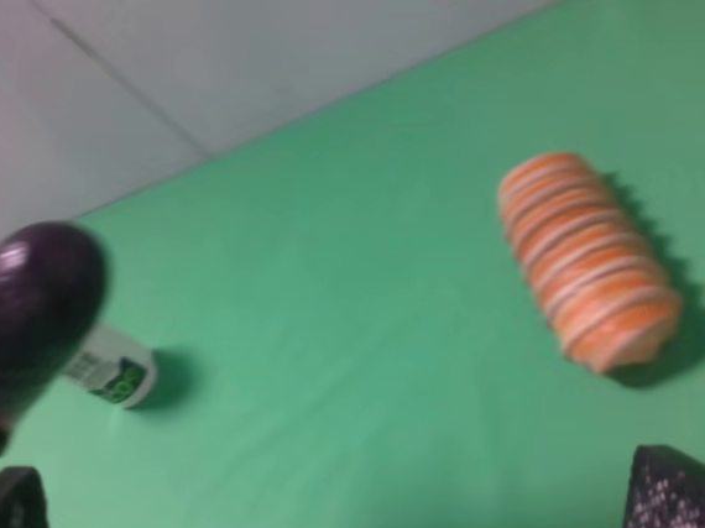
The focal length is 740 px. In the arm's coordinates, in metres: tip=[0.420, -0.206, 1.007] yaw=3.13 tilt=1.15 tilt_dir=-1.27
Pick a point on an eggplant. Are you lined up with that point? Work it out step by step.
Eggplant: pixel (24, 315)
Spot straight below the gripper: below the picture
Error right in the picture ≈ -0.119 m
Error up in the picture ≈ 0.092 m
Picture right, in the arm's axes = (cos(yaw), sin(yaw)) = (cos(3.13), sin(3.13)) = (-1.000, 0.012)
Picture up, in the arm's axes = (-sin(yaw), cos(yaw)) = (-0.012, -1.000)
Move = error right × picture right + error up × picture up = -0.119 × (-1.000, 0.012) + 0.092 × (-0.012, -1.000) = (0.118, -0.093) m
Goal = tip + move = (0.420, -0.206) + (0.118, -0.093) = (0.538, -0.299) m
Length of the move = √(0.118² + (-0.093)²) = 0.150 m
Lined up (within 0.02 m)? 0.150 ≥ 0.02, so no
